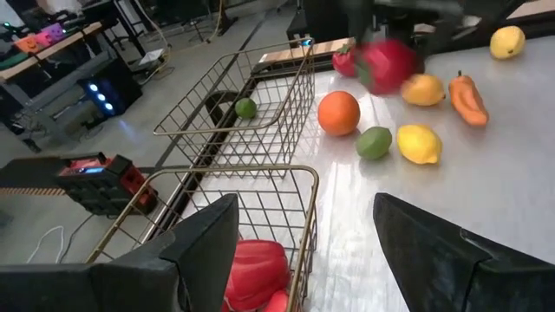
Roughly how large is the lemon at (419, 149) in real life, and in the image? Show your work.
Actual span ≈ 5.4 cm
Edge pixels: (419, 125), (419, 164)
Span in pixels = 164 - 125 = 39 px
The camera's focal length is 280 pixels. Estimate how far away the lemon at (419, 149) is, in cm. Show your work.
Distance from the camera = focal length * actual span / span in pixels = 280 * 5.4 / 39 = 38.8 cm
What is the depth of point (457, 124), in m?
0.43
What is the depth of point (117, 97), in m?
3.04
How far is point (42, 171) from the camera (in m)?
2.62
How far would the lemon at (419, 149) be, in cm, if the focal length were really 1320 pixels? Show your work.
Distance from the camera = focal length * actual span / span in pixels = 1320 * 5.4 / 39 = 182.8 cm
